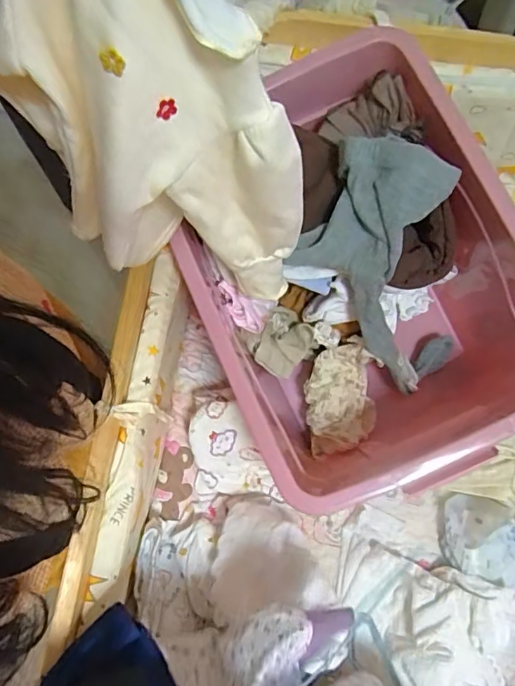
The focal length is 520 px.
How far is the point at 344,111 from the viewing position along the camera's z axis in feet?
2.046

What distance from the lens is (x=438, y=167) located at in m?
0.522

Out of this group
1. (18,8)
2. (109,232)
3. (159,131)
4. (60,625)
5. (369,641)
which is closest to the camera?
(18,8)

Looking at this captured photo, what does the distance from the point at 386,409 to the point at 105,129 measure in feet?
1.829

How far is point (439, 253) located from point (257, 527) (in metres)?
0.390

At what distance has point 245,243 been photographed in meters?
0.505

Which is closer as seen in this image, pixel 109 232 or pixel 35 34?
pixel 35 34

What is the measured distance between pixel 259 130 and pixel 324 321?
34.0cm

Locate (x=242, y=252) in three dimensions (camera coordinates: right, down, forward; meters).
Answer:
(-0.015, -0.089, 0.512)

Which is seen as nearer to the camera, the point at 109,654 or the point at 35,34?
the point at 35,34

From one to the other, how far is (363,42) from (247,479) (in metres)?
0.556

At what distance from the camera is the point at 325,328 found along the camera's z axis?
2.211ft

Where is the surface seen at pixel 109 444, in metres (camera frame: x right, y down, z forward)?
(-0.156, 0.107, 0.548)

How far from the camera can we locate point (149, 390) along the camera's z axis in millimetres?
583

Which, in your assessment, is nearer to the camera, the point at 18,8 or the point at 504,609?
the point at 18,8

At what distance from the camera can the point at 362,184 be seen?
560mm

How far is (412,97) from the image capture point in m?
0.578

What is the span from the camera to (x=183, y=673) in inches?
18.79

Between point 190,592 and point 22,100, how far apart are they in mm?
562

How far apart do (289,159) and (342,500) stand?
12.66 inches

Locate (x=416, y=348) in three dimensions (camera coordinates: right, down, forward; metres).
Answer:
(0.231, 0.008, 0.759)

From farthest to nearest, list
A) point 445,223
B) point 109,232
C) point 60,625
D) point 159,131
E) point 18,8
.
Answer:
1. point 445,223
2. point 60,625
3. point 109,232
4. point 159,131
5. point 18,8

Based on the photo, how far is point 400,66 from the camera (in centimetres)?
57.6
